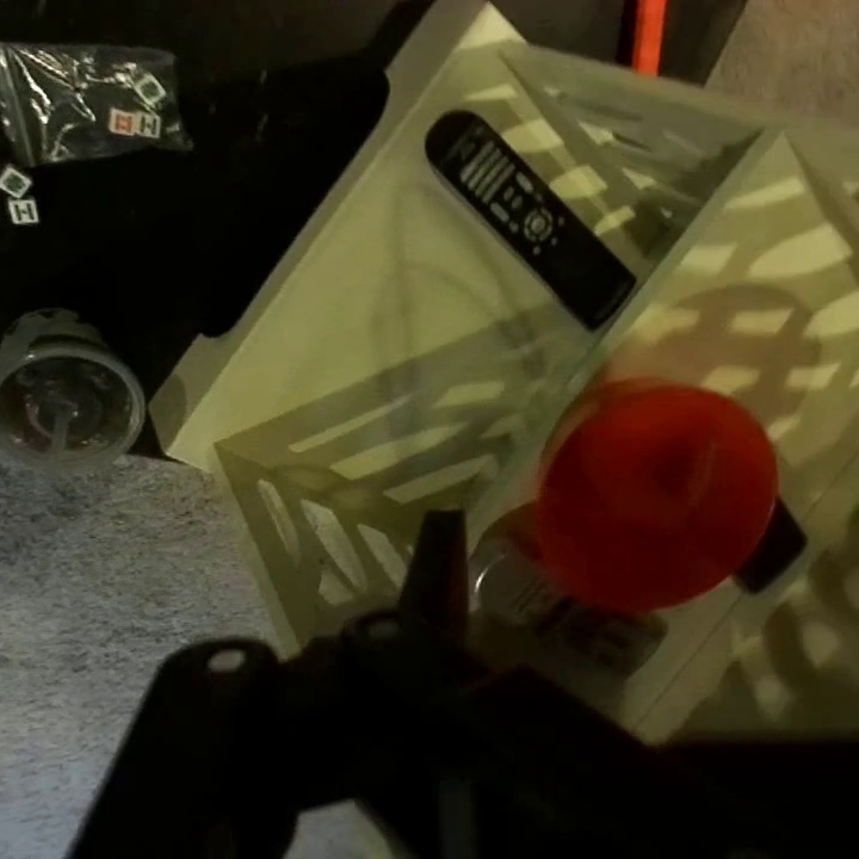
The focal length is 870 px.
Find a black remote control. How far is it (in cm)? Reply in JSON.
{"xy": [490, 177], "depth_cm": 65.5}
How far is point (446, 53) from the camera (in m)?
0.63
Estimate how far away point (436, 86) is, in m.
0.63
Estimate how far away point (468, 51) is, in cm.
63.2
